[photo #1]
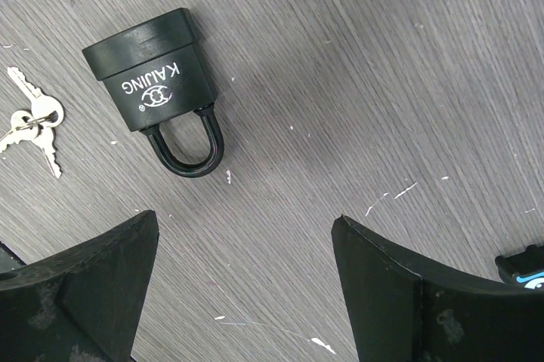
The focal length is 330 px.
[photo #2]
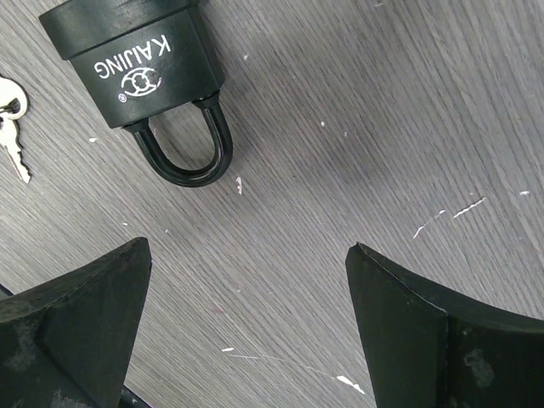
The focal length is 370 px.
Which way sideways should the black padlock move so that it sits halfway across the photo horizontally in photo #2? right
